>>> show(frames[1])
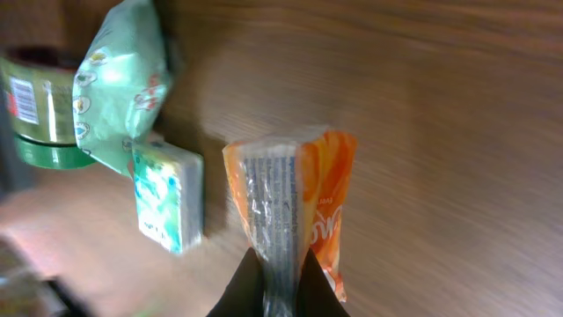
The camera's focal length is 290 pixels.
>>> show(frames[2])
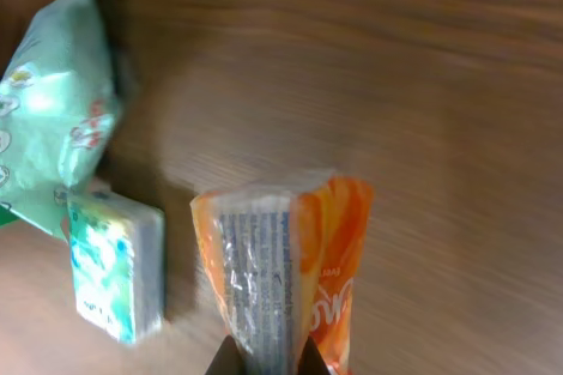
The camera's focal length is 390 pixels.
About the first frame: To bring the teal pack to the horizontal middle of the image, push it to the right.
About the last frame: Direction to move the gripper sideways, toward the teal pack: left.
